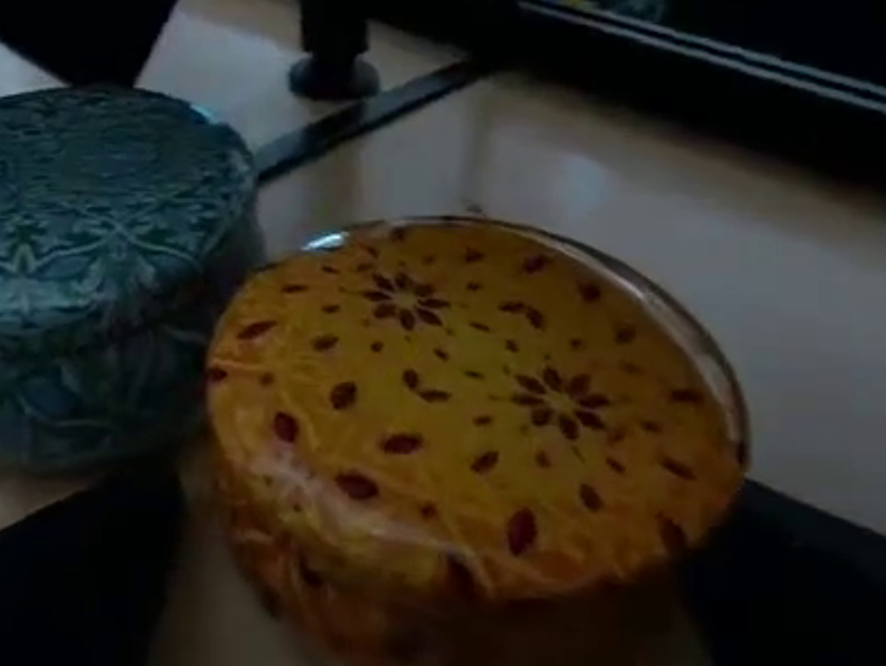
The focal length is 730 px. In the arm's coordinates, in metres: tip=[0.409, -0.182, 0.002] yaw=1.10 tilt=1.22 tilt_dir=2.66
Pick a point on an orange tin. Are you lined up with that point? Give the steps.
Orange tin: at (473, 446)
Where the gripper would land if lowered vertically: (426, 483)
Offset right in the image ≈ 0.002 m
Offset up in the image ≈ -0.018 m (measured parallel to the ground, though from here the point appears above the landing spot)
Image right, in the arm's axes = (cos(yaw), sin(yaw)) = (cos(1.10), sin(1.10)) = (0.454, 0.891)
Image up, in the arm's axes = (-sin(yaw), cos(yaw)) = (-0.891, 0.454)
Move = offset right · image right + offset up · image up = 0.002 · (0.454, 0.891) + (-0.018) · (-0.891, 0.454) = (0.017, -0.006) m
Goal = tip + move = (0.409, -0.182) + (0.017, -0.006) = (0.426, -0.188) m
Distance to move = √(0.017² + (-0.006)²) = 0.018 m
Lined up (within 0.02 m)? 0.018 < 0.02, so yes
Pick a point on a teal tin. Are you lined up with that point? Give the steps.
Teal tin: at (37, 268)
Where the gripper would land if lowered vertically: (426, 483)
Offset right in the image ≈ -0.053 m
Offset up in the image ≈ 0.012 m
Image right, in the arm's axes = (cos(yaw), sin(yaw)) = (cos(1.10), sin(1.10)) = (0.454, 0.891)
Image up, in the arm's axes = (-sin(yaw), cos(yaw)) = (-0.891, 0.454)
Move = offset right · image right + offset up · image up = -0.053 · (0.454, 0.891) + 0.012 · (-0.891, 0.454) = (-0.035, -0.042) m
Goal = tip + move = (0.409, -0.182) + (-0.035, -0.042) = (0.374, -0.224) m
Distance to move = √((-0.035)² + (-0.042)²) = 0.055 m
Lined up (within 0.02 m)? 0.055 ≥ 0.02, so no
